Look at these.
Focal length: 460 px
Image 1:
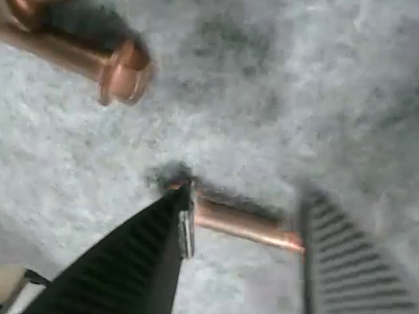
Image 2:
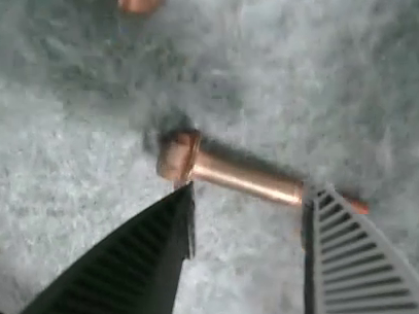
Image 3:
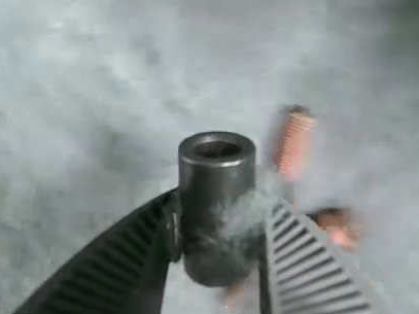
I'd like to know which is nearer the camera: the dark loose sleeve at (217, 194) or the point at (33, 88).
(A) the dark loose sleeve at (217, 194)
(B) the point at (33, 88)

A

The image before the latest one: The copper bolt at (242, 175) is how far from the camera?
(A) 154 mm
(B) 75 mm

A

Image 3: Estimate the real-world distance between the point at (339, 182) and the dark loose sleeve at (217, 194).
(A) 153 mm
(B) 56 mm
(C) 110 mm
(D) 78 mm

C

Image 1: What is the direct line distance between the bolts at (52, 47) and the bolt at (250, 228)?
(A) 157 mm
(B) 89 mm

B

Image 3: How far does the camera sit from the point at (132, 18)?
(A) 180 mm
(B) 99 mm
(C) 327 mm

A

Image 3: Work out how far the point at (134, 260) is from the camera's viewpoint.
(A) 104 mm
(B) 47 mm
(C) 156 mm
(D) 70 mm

A

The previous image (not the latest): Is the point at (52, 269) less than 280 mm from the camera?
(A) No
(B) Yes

B

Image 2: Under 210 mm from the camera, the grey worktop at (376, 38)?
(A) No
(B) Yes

B

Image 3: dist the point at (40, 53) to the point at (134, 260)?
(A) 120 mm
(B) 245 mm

A

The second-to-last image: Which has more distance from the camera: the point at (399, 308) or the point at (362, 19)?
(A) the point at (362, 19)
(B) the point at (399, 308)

A

